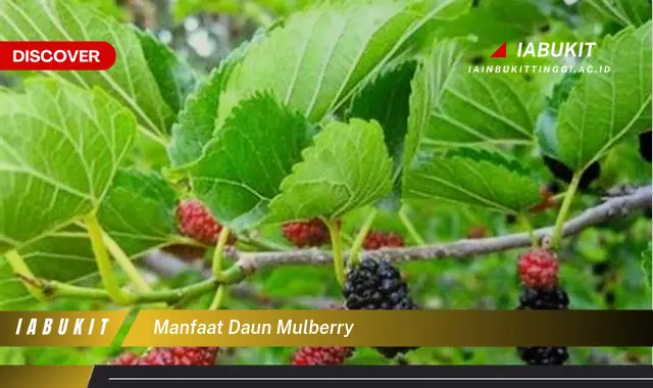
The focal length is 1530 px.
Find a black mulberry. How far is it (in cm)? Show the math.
Pixel: (378, 292)
Opposite edges: (362, 260), (407, 350)
Size in pixels = √((407 − 362)² + (350 − 260)²) = 101 px
Physical size ≈ 2.6 cm
Depth = focal length × physical size ÷ size in pixels = 1530 × 2.6 ÷ 101 = 39.4 cm
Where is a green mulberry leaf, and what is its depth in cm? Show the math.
Pixel: (250, 160)
Opposite edges: (214, 214), (284, 107)
Size in pixels = √((284 − 214)² + (214 − 107)²) = 128 px
Physical size ≈ 2.9 cm
Depth = focal length × physical size ÷ size in pixels = 1530 × 2.9 ÷ 128 = 34.7 cm
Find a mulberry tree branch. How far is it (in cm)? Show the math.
Pixel: (457, 247)
Opposite edges: (243, 269), (650, 204)
Size in pixels = √((650 − 243)² + (269 − 204)²) = 412 px
Physical size ≈ 11.4 cm
Depth = focal length × physical size ÷ size in pixels = 1530 × 11.4 ÷ 412 = 42.3 cm
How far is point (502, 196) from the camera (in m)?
0.40
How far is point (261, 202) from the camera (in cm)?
36.3
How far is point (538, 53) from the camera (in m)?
0.43
